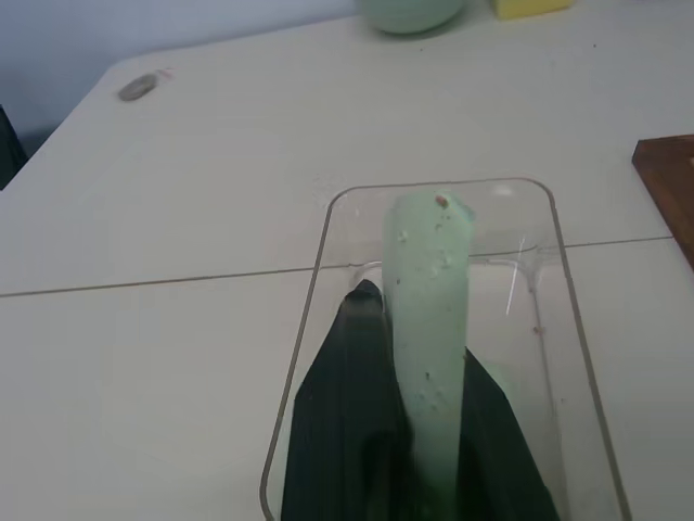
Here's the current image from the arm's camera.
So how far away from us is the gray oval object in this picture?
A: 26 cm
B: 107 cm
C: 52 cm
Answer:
C: 52 cm
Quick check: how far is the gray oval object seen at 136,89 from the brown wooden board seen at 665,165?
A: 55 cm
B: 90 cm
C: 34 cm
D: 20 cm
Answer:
A: 55 cm
